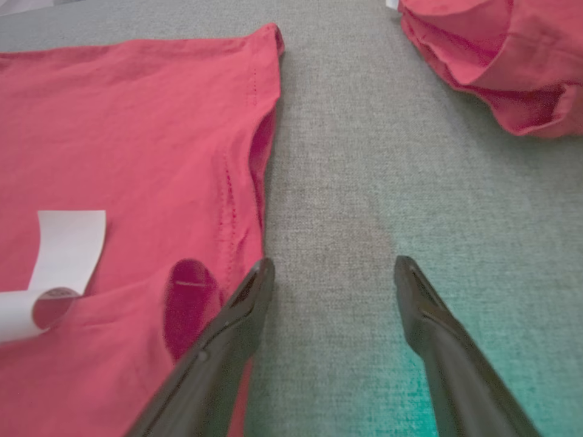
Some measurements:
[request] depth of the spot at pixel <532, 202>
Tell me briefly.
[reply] Depth: 107 millimeters.
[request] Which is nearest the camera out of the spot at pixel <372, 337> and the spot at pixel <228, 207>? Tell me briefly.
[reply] It's the spot at pixel <372, 337>.
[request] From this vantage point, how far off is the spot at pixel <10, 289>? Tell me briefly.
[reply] Roughly 117 millimeters from the viewpoint.
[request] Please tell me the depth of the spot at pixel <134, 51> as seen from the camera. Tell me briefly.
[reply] It's roughly 184 millimeters from the lens.
